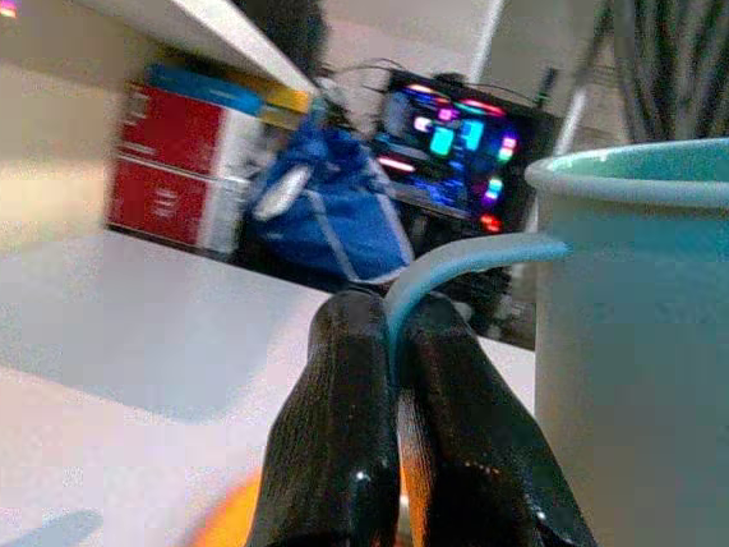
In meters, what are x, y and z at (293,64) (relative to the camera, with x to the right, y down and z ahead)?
(-0.133, -0.383, 0.949)

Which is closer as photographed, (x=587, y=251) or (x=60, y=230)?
(x=587, y=251)

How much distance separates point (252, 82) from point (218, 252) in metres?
0.298

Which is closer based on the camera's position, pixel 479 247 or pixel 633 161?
pixel 479 247

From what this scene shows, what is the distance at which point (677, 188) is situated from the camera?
0.073 metres

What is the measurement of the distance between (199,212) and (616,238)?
746 millimetres

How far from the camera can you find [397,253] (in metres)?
0.839

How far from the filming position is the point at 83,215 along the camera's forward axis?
718mm

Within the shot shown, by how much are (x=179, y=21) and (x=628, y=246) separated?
0.555 m

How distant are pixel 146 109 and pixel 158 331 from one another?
0.431m

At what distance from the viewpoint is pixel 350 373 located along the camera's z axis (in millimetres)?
67

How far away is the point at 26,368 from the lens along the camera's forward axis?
0.346 m

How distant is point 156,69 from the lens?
78.5 cm

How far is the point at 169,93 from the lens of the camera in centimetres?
74.0

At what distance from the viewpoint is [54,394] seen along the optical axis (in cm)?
32.6

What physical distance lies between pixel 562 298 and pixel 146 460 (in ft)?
0.889

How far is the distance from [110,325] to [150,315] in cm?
4.6

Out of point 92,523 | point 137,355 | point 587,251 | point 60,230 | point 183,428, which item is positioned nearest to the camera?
point 587,251

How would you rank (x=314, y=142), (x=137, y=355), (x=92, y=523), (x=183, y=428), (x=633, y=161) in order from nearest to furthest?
(x=633, y=161) → (x=92, y=523) → (x=183, y=428) → (x=137, y=355) → (x=314, y=142)

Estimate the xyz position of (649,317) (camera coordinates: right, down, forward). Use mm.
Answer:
(45, 7, 83)

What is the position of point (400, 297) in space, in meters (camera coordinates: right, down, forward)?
(0.006, 0.004, 0.089)

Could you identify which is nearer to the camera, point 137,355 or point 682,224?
point 682,224

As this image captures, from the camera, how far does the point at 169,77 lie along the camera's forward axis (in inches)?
30.72
